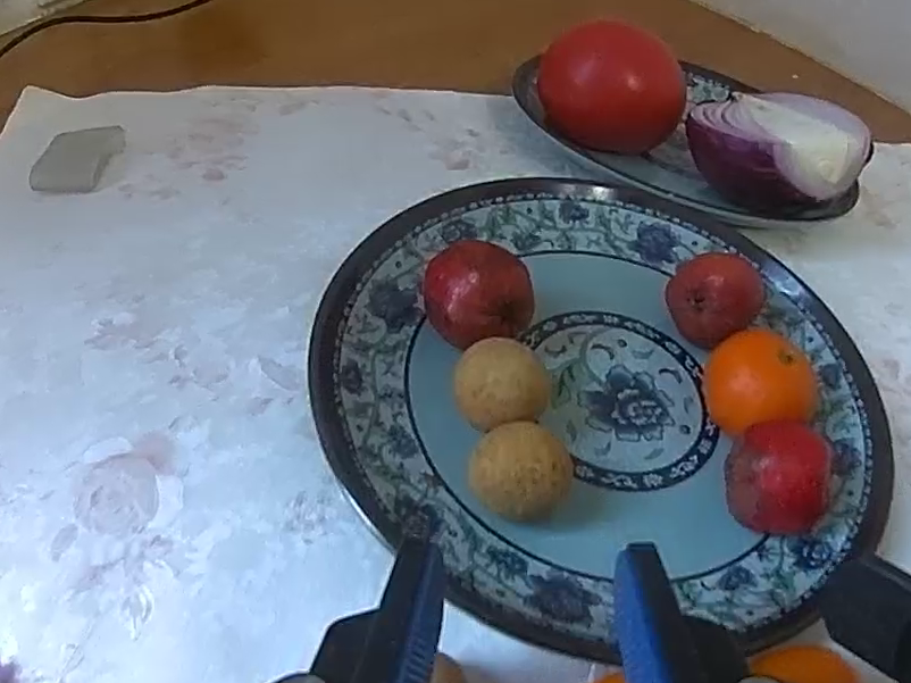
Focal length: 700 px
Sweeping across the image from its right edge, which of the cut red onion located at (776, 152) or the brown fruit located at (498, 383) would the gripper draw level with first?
the cut red onion
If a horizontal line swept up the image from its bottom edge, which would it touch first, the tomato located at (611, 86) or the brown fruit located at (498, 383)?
the brown fruit
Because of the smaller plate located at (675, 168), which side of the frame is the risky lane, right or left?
right
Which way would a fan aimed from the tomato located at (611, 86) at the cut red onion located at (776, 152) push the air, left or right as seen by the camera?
right
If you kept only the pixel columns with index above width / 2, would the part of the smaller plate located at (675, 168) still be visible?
yes
